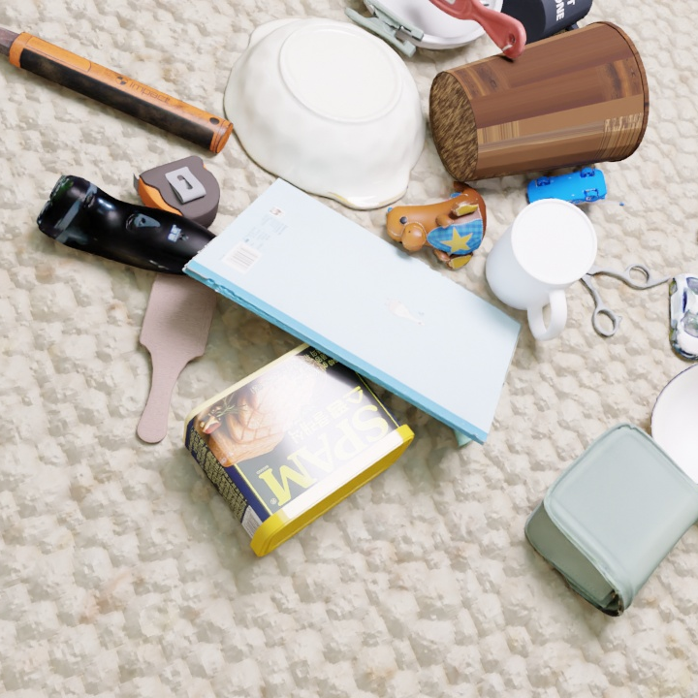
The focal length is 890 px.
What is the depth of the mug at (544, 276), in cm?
76.7
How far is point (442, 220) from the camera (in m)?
0.767
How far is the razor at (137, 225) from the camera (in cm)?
68.4
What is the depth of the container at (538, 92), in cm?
83.0
